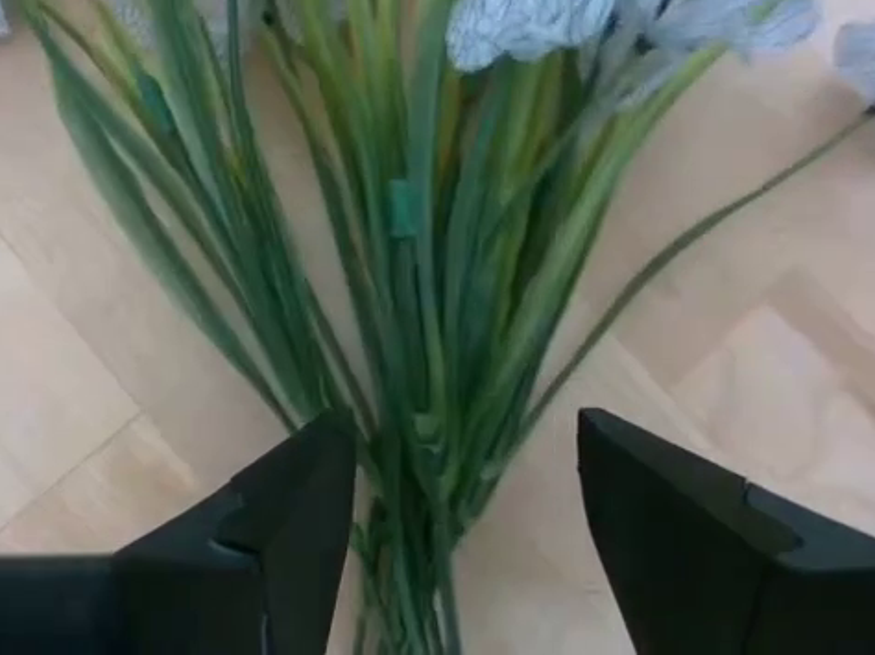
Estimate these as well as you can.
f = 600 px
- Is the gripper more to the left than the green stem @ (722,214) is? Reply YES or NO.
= YES
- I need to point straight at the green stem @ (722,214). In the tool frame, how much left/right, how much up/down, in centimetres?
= right: 6.7, up: 3.0
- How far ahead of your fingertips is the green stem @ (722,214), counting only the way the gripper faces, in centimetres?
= 5.2
